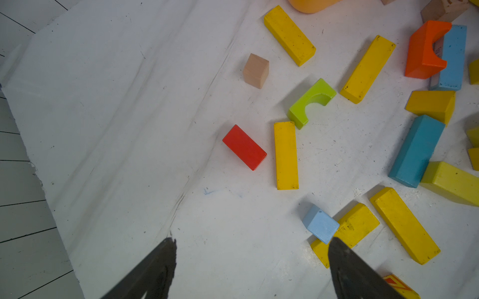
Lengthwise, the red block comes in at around 58 millimetres.
